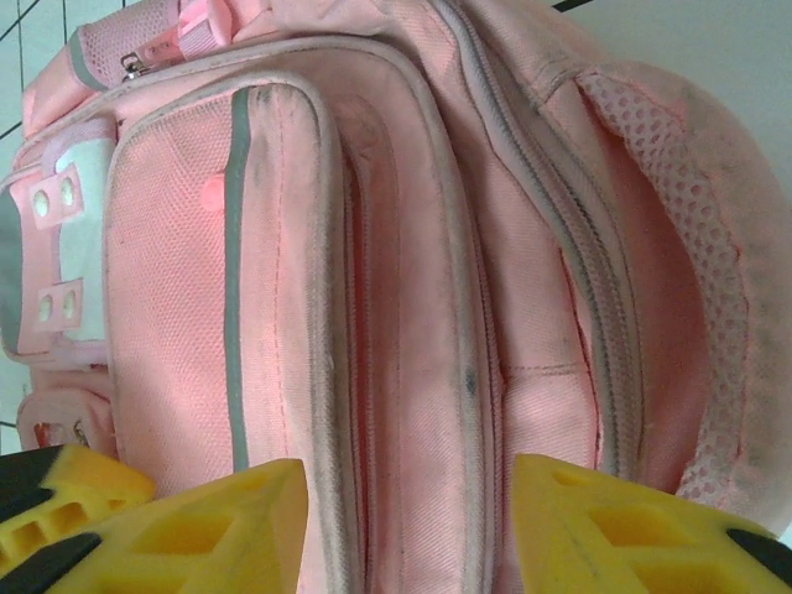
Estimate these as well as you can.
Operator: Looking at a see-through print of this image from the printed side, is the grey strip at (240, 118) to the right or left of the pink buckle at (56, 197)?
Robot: right
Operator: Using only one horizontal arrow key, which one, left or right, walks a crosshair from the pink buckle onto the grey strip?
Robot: right
